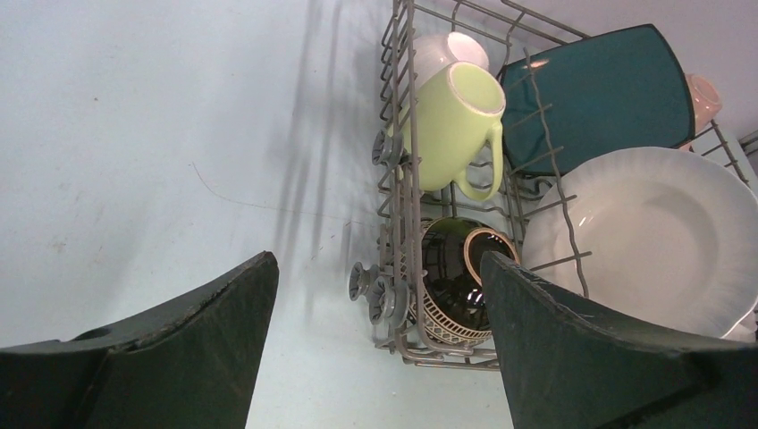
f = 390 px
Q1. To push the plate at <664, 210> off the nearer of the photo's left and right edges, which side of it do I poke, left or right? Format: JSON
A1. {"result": "left"}

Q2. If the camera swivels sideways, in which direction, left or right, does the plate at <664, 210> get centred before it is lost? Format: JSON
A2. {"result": "right"}

